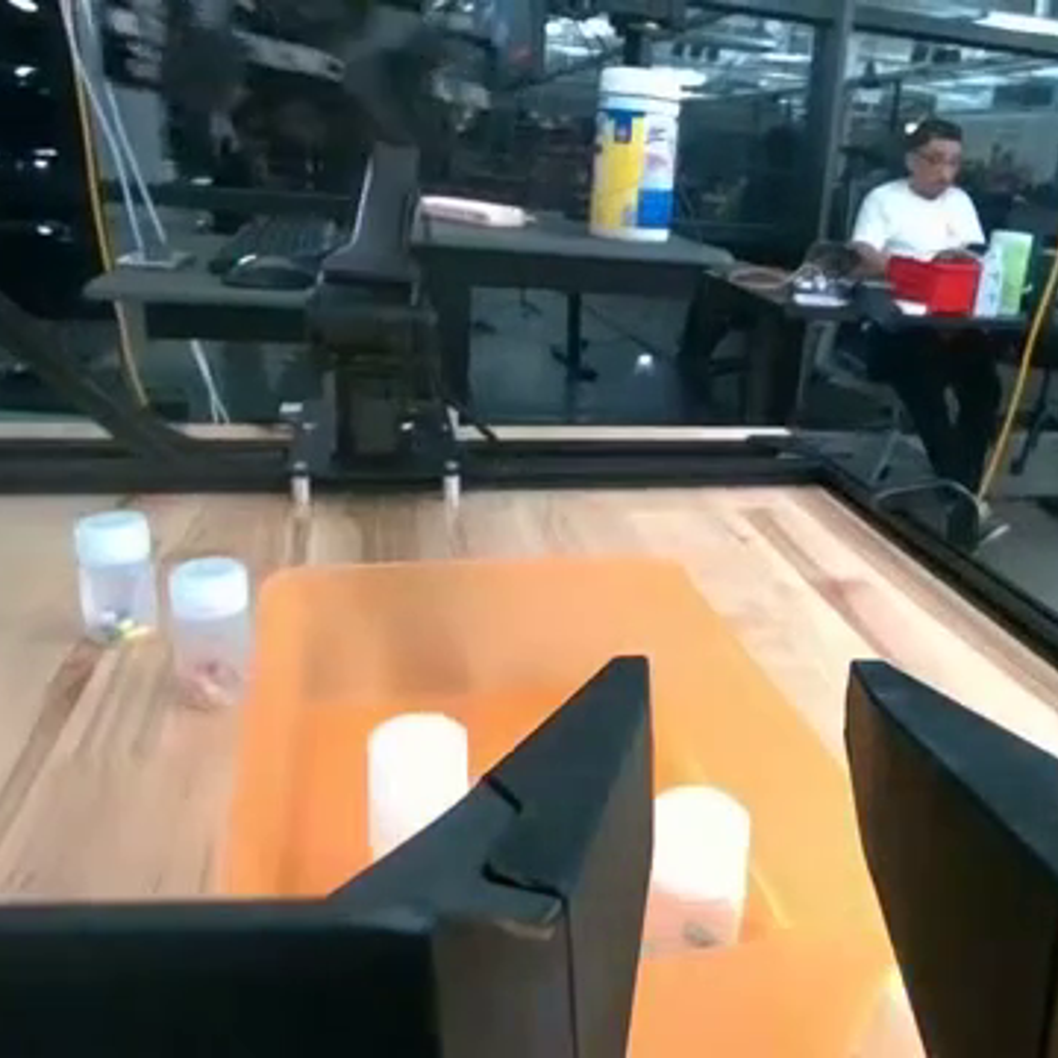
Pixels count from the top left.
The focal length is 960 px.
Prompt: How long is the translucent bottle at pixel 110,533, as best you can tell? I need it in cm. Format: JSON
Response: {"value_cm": 6.5}

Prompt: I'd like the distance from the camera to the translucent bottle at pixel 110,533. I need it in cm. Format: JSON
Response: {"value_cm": 46.1}

